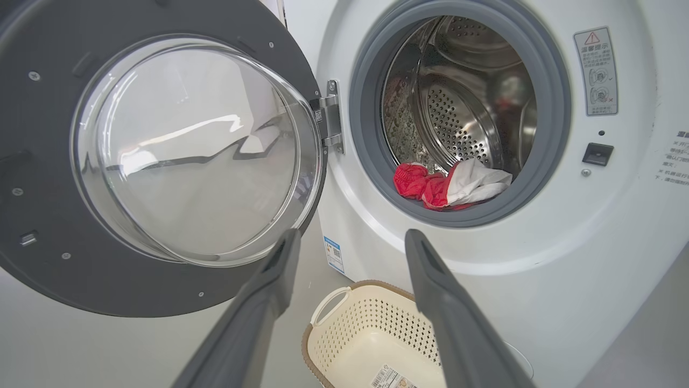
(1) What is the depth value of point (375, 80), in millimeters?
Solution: About 468 mm.
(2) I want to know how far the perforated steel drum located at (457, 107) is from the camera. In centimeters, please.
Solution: About 69.7 cm.
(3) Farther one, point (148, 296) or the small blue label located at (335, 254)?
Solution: The small blue label located at (335, 254).
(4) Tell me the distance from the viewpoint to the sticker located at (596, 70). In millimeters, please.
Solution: About 238 mm.
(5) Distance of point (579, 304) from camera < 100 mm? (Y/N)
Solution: N.
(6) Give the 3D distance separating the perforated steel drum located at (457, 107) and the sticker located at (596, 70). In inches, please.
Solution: About 18.8 in.
